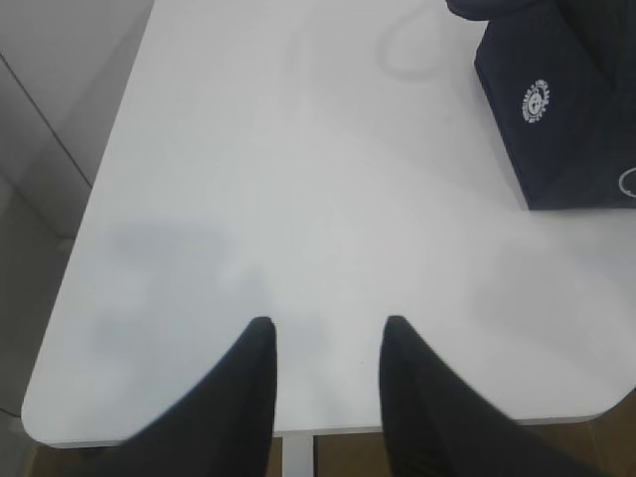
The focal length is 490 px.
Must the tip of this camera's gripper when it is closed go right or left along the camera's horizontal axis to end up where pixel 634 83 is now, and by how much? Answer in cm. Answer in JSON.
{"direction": "right", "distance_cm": 19.6}

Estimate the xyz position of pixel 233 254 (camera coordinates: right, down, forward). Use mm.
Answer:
(-74, 28, 425)

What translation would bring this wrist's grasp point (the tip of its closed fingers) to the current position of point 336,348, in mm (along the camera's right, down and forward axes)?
(11, 59, 246)

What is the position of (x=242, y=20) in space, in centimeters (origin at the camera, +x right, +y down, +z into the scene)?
(-9.9, -26.8, 65.2)

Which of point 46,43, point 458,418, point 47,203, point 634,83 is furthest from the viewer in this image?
point 47,203

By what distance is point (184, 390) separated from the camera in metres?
0.357

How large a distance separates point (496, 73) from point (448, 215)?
0.529 feet

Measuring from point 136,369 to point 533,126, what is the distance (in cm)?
37.3

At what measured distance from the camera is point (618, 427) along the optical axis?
1.075ft

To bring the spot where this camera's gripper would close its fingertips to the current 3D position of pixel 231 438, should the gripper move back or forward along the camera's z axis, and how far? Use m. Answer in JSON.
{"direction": "back", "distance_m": 0.050}

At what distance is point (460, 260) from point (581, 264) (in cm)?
9.1

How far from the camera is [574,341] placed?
1.153 ft

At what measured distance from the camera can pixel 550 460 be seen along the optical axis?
2.57 inches

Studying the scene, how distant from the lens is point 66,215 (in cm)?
127.2

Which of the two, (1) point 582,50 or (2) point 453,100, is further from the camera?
(2) point 453,100

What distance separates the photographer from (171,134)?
52.7cm

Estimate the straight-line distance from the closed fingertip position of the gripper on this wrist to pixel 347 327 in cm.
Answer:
26.0

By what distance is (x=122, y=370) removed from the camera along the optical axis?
0.370 metres

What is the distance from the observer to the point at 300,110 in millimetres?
532

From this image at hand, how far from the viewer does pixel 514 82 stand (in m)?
0.445

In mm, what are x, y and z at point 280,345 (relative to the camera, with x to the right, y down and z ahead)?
(-28, 93, 371)

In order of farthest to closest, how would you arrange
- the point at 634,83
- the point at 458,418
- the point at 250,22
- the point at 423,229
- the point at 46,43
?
1. the point at 46,43
2. the point at 250,22
3. the point at 423,229
4. the point at 634,83
5. the point at 458,418

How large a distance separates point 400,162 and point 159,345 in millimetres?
270

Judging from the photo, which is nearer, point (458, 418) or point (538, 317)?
point (458, 418)

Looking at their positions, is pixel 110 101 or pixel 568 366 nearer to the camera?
pixel 568 366

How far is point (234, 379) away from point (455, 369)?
0.965 ft

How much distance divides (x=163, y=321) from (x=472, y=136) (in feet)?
1.088
